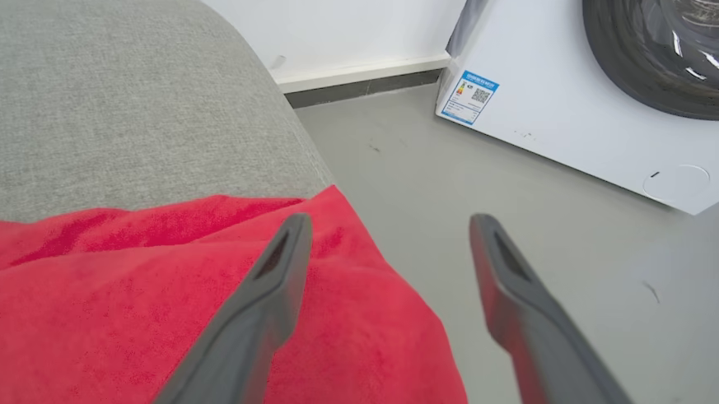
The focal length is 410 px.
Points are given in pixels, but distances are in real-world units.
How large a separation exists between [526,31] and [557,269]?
39.0 cm

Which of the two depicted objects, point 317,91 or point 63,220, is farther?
point 317,91

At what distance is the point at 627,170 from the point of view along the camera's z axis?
2.490ft

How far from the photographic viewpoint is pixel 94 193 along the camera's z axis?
7.13 inches

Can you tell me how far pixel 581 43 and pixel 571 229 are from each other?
32.5 cm

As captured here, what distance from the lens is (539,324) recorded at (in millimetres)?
70

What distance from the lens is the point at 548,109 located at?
2.327 feet

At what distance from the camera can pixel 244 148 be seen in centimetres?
22.6

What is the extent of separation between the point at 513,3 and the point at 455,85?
0.573 feet

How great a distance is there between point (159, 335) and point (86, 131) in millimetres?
126

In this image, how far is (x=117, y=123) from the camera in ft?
0.683

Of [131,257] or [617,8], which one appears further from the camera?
[617,8]

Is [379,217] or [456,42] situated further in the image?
[456,42]

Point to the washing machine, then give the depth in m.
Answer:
[558, 115], 0.714 m

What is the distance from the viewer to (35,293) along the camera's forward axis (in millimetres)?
122

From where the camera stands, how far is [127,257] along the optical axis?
141 millimetres

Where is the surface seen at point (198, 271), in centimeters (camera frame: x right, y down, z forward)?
(-5.6, 2.4, 14.4)

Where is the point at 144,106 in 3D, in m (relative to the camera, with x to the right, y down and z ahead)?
(-0.115, -0.051, 0.220)
